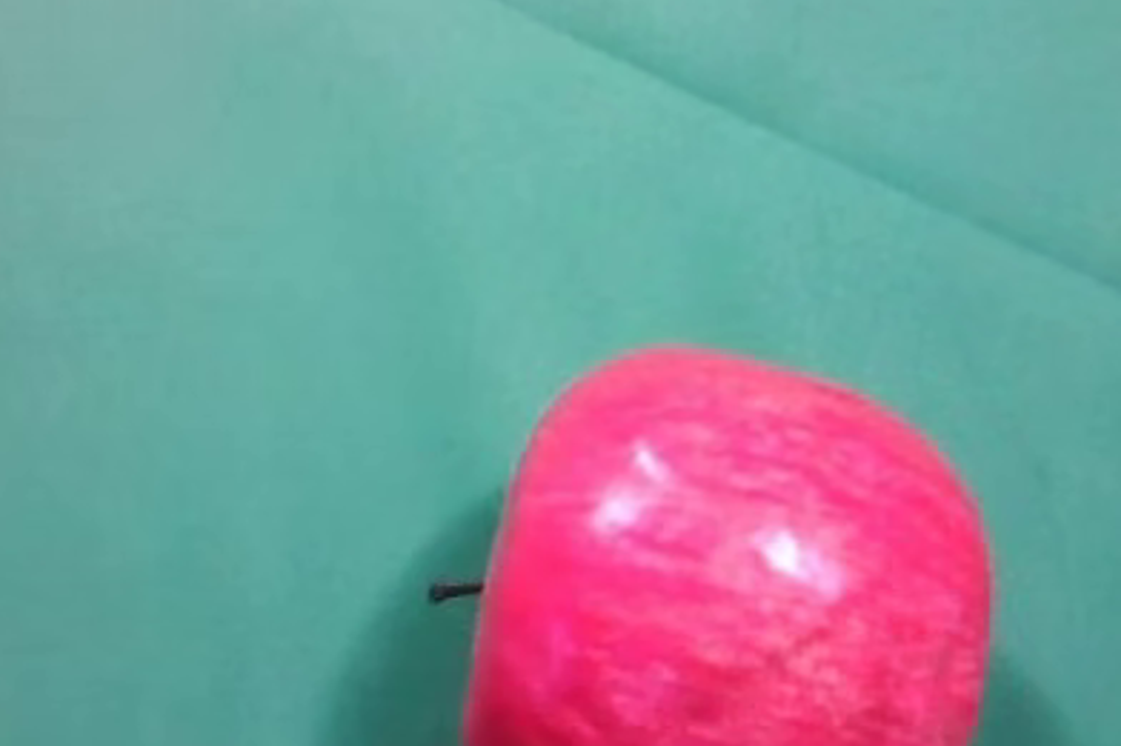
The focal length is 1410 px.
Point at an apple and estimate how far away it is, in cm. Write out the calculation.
Pixel: (739, 575)
Edge pixels: (485, 581), (978, 695)
Size in the image = √((978 - 485)² + (695 - 581)²) = 506 px
Actual size ≈ 6.5 cm
Distance = focal length · actual size / size in the image = 1410 · 6.5 / 506 = 18.1 cm
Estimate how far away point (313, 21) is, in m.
0.254
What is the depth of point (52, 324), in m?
0.248
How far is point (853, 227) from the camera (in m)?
0.253
